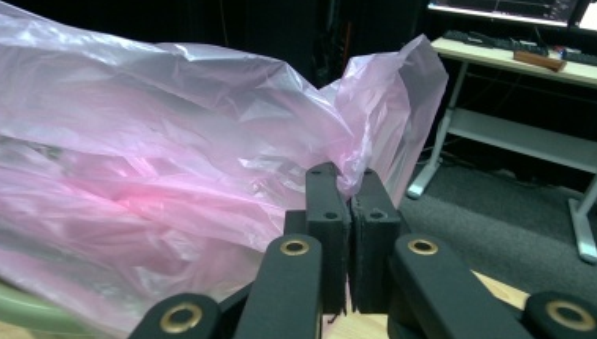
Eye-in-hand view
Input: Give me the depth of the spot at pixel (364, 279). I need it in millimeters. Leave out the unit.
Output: 82
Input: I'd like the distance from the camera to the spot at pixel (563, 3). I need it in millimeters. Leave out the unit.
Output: 1403
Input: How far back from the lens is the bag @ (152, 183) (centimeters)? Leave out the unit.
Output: 16.1
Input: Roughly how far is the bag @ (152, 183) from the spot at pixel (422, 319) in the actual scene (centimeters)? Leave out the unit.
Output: 13.8
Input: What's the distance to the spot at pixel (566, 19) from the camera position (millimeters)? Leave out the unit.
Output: 1417
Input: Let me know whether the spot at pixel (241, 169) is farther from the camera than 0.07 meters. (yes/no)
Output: yes
